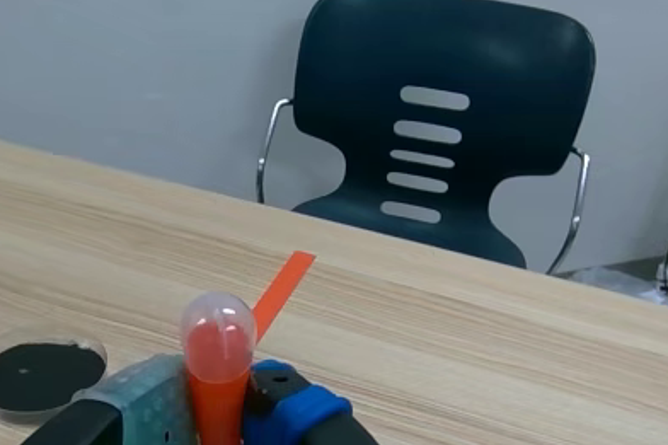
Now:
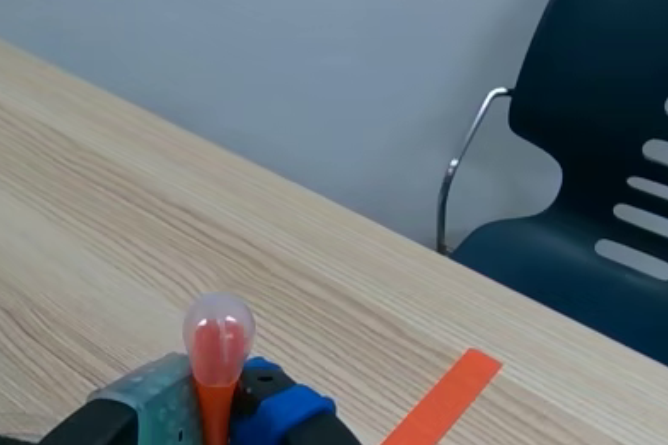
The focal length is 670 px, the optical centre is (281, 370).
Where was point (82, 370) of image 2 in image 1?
[60, 304]
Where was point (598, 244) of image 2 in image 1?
[383, 206]
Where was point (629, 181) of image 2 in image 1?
[392, 154]
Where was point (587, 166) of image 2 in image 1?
[360, 148]
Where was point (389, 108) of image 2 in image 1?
[201, 127]
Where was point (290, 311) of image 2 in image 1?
[179, 250]
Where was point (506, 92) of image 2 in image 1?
[289, 102]
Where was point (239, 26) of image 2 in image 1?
[65, 79]
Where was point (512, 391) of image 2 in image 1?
[323, 267]
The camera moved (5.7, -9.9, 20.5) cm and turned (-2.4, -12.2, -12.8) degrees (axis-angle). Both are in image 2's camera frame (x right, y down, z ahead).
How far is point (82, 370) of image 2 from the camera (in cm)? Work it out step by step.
In image 1: (60, 304)
Lens distortion: small
With the camera's turn undone = (60, 304) rotated by (2.4, 12.2, 12.8) degrees = (230, 249)
Shift in x = 230 - 82 = 148 px
Pixels from centre = 230 - 281 = -51 px
Depth = (focal length · move right - pixels from centre · move ahead) / shift = (670 · 5.7 - (-51) · 20.5) / 148 = (3819 - (-1045.5)) / 148 = 4864.5 / 148 = 32.9 cm
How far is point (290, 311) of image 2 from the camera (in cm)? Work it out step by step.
In image 1: (179, 250)
Lens distortion: small
With the camera's turn undone = (179, 250) rotated by (2.4, 12.2, 12.8) degrees = (353, 218)
Shift in y = 218 - 311 = -93 px
Pixels from centre = 218 - 370 = -152 px
Depth = (focal length · move down - pixels from centre · move ahead) / shift = (670 · (-9.9) - (-152) · 20.5) / (-93) = (-6633 - (-3116)) / (-93) = -3517 / (-93) = 37.8 cm
